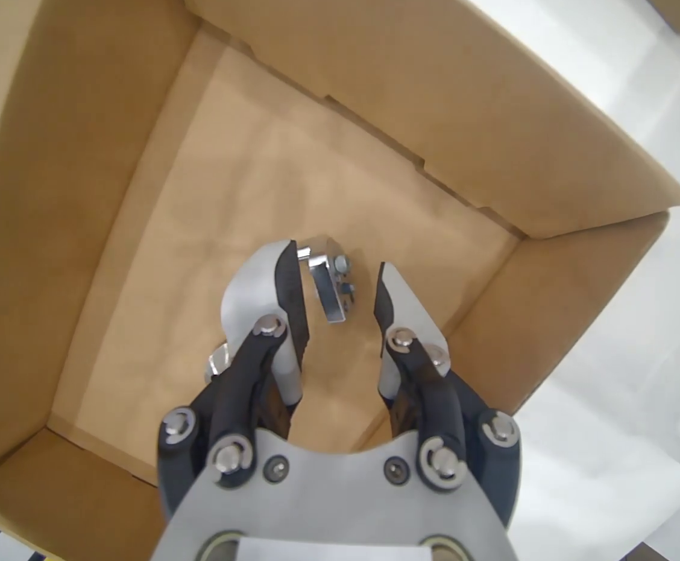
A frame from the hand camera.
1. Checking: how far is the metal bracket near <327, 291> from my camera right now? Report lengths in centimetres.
13.7
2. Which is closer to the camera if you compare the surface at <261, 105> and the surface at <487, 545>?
surface at <487, 545>
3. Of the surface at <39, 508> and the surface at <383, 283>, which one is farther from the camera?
surface at <39, 508>
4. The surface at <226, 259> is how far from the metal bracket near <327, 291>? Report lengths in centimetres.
6.2
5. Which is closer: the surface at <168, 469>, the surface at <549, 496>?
surface at <168, 469>
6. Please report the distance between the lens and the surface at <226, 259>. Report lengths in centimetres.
15.6
